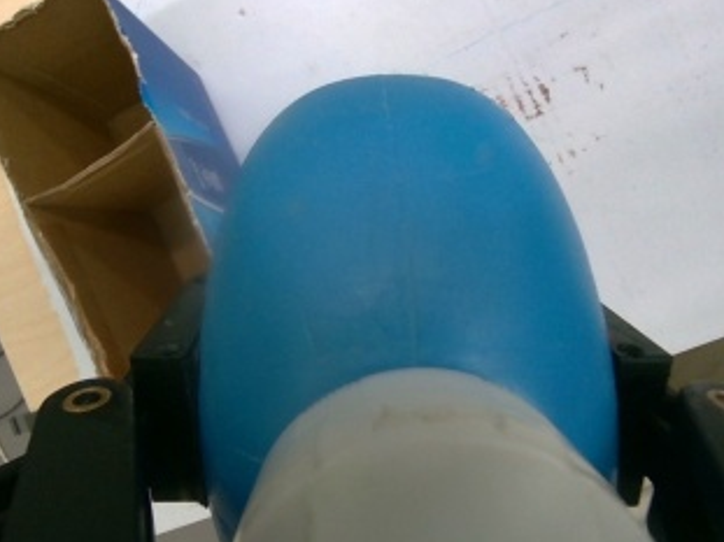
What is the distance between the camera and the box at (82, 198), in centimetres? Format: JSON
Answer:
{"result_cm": 32.1}
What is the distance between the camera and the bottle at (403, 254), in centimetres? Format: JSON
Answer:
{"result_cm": 7.2}
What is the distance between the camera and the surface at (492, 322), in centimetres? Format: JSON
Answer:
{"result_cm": 7.0}
